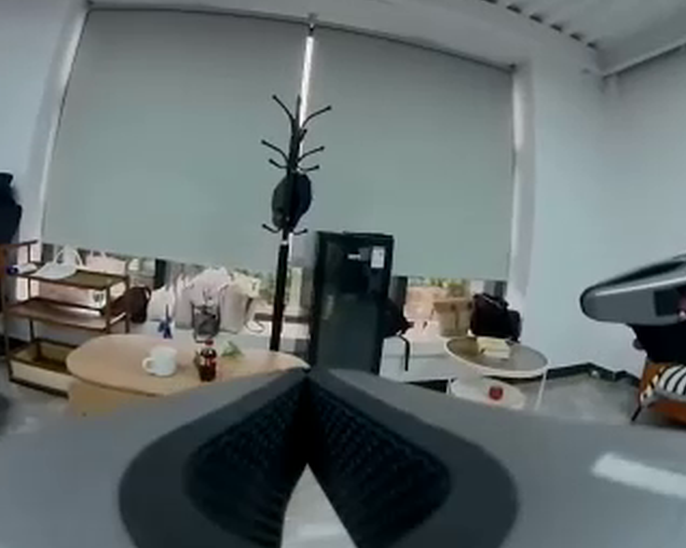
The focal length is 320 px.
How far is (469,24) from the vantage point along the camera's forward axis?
1.943 meters

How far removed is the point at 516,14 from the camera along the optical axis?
1.972 meters

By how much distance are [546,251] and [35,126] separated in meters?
3.795

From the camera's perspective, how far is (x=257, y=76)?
75.41 inches

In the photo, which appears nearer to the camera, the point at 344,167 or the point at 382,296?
the point at 382,296

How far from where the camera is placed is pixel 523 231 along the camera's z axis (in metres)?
2.428

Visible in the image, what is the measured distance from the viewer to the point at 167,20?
1.698 m

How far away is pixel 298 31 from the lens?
1923mm

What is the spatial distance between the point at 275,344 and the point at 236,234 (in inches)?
31.68

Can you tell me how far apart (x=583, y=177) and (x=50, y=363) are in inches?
164.74

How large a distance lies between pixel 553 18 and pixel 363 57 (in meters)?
1.692

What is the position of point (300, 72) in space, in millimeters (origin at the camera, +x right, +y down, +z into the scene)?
(-279, -1399, 1975)

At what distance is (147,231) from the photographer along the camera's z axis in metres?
1.915

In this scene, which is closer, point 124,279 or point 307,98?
point 124,279

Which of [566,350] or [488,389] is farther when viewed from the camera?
[566,350]

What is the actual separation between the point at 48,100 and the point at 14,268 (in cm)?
120.2

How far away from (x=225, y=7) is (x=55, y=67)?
4.296 ft

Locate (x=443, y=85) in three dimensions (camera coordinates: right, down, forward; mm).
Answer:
(812, -1437, 2221)

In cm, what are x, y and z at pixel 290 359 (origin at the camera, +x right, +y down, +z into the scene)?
(-24.4, 40.7, 153.4)

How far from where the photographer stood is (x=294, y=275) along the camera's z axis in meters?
2.220

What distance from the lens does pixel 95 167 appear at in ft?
5.779
